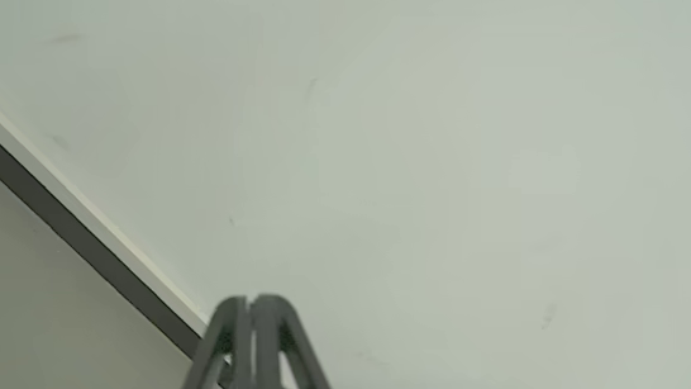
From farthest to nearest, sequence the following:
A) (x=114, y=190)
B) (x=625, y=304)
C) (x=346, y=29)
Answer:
(x=625, y=304), (x=114, y=190), (x=346, y=29)

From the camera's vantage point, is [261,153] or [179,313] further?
[179,313]

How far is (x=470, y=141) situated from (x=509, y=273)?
0.607ft

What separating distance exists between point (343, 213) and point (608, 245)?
1.013 feet

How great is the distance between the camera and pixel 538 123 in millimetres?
703

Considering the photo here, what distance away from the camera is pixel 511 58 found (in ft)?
2.20

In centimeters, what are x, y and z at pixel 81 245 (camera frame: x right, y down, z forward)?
(-33.8, 6.3, 75.1)

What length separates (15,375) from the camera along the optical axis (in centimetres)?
58.2

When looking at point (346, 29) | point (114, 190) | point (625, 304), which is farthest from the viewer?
point (625, 304)

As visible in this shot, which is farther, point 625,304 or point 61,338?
point 625,304

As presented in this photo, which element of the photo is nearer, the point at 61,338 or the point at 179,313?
the point at 61,338

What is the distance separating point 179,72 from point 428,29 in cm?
25.8

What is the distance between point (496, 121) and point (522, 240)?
0.509ft

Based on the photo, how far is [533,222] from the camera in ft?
2.49

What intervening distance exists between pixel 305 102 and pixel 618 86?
0.31m

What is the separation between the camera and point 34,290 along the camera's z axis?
0.67 m

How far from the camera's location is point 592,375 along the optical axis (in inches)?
34.20

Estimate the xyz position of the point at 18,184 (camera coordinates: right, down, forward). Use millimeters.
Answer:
(-398, -16, 707)

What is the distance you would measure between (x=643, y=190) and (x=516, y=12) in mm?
254

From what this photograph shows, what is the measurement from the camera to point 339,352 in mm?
846

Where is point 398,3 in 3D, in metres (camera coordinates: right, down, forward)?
(0.048, -0.184, 0.639)

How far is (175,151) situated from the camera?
70.2 cm

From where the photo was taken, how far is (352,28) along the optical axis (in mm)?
647
